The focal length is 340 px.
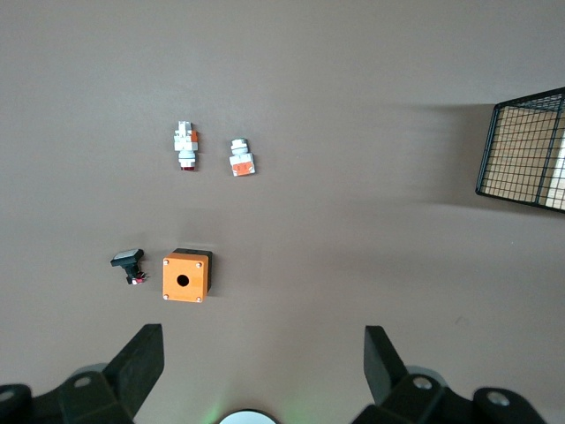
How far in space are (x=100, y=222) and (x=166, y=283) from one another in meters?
0.185

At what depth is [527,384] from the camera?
2.221 ft

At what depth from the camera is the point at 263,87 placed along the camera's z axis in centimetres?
59.3

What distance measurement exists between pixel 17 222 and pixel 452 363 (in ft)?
2.931

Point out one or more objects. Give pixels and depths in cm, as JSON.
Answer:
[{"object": "orange box", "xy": [186, 276], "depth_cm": 59.6}, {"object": "red button", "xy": [184, 146], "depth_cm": 57.9}]

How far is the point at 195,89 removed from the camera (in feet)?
1.960

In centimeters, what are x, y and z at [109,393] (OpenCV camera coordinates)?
(-5.2, 5.3, 10.1)

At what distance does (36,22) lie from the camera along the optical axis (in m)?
0.586

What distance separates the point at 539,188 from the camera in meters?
0.464

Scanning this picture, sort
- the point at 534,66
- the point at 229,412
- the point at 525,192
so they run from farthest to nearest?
the point at 229,412
the point at 534,66
the point at 525,192

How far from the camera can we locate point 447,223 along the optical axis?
0.625 m

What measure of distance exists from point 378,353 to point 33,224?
0.738 meters

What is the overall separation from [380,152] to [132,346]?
0.553m

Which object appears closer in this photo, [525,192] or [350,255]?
[525,192]

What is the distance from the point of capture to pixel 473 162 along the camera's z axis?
60.3 cm

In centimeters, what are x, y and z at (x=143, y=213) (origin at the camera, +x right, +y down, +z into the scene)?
(-26.6, -0.5, 64.1)

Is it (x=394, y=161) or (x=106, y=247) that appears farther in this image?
(x=106, y=247)

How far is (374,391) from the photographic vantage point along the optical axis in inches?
5.28
